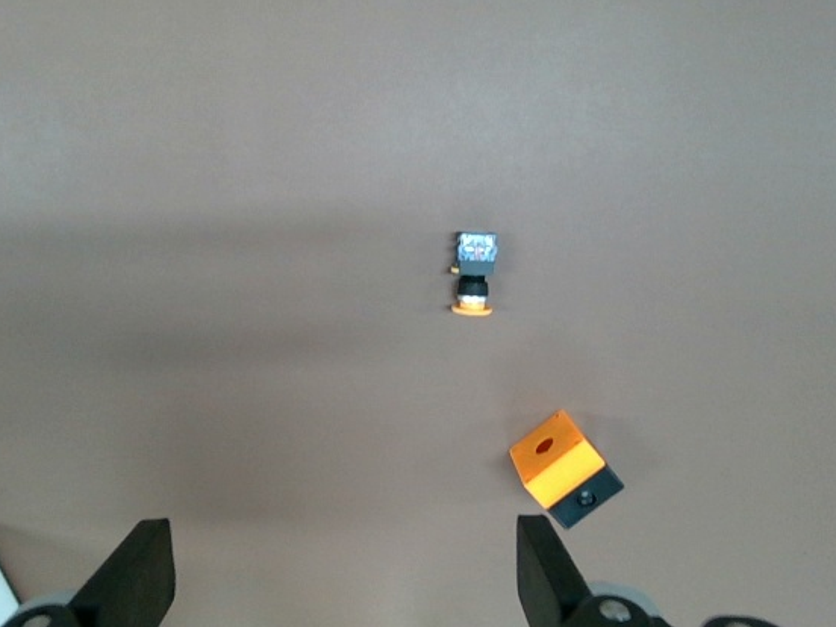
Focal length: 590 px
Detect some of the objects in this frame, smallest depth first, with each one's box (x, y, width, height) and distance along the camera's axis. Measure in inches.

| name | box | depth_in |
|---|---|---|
| orange and black block | [509, 410, 115, 119] | 21.3 |
| small toy figure | [451, 232, 47, 85] | 21.4 |

